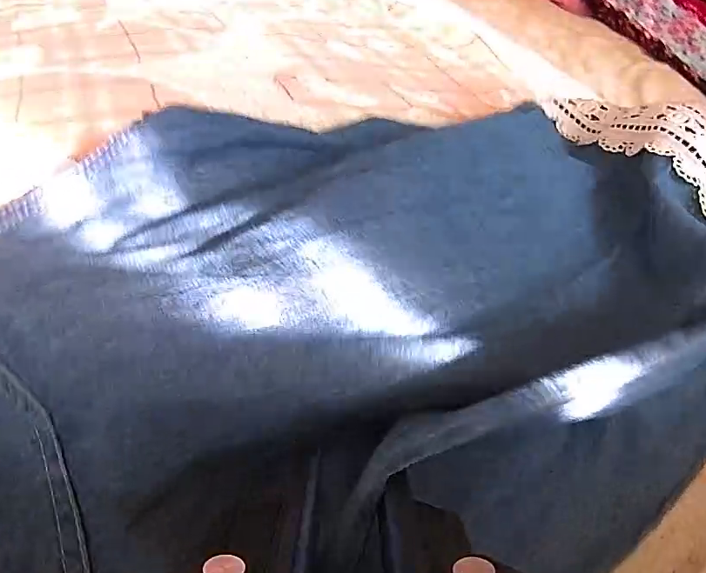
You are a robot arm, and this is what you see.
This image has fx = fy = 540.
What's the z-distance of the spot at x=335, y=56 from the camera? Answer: 358 millimeters.
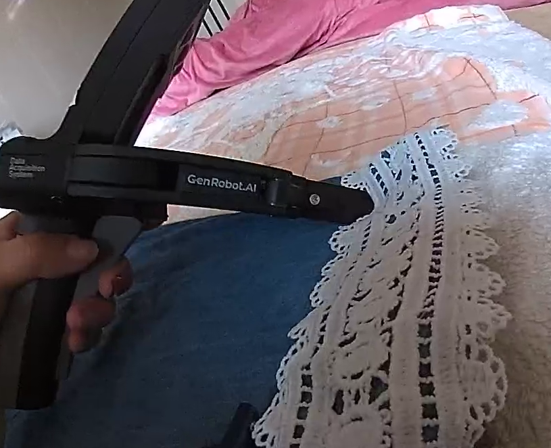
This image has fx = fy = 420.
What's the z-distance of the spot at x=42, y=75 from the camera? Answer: 2262 millimeters.
